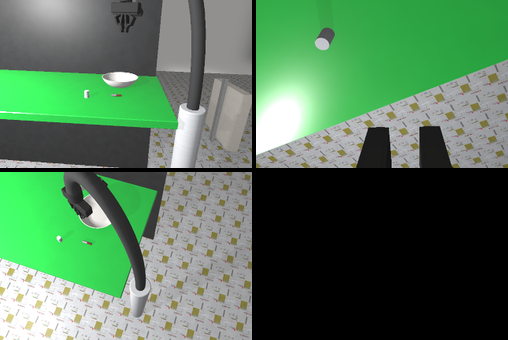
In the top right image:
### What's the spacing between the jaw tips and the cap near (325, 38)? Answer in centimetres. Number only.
28.0

